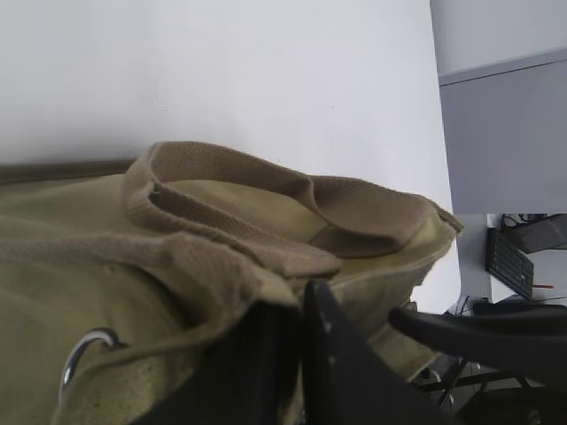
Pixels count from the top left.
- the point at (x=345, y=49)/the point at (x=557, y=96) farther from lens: the point at (x=557, y=96)
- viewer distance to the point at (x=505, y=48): 58.8 cm
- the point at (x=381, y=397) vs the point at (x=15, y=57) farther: the point at (x=15, y=57)
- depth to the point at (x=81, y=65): 27.1 cm
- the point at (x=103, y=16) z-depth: 28.1 cm
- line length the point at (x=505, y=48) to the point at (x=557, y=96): 22.7 cm
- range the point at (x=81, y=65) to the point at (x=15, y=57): 3.6 cm
